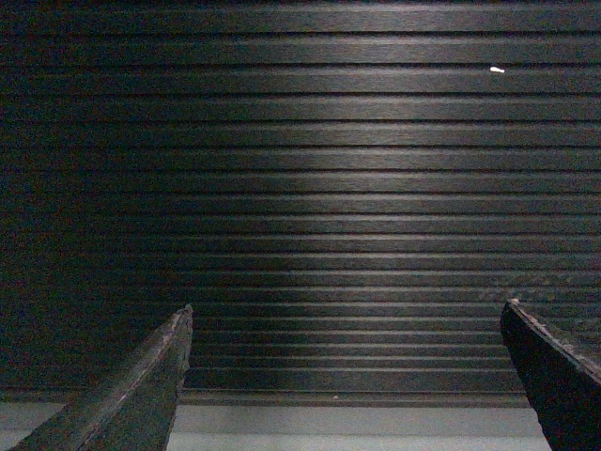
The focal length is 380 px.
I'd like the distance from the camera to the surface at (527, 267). 40cm.
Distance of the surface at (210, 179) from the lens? 35cm.
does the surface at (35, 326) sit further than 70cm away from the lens Nope.
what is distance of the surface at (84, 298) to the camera 42cm.
